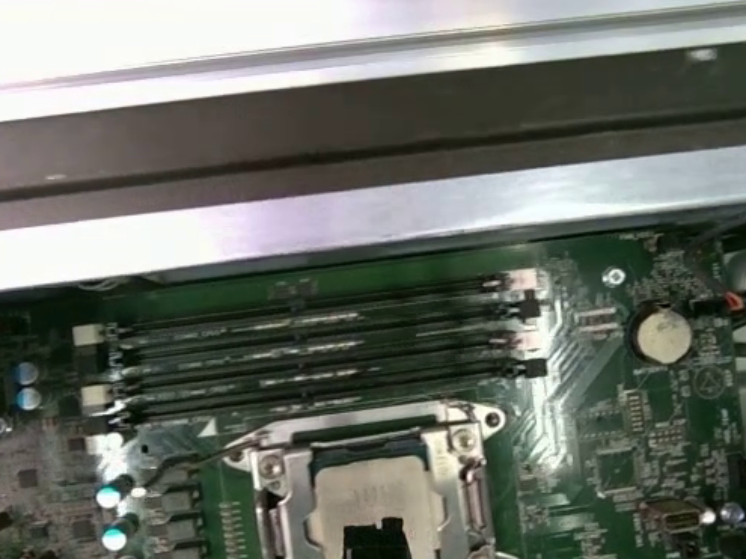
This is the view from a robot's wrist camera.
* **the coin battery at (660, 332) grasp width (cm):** 2.3
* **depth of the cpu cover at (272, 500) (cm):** 21.5
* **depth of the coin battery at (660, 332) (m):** 0.217
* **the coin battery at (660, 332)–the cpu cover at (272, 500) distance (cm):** 15.4
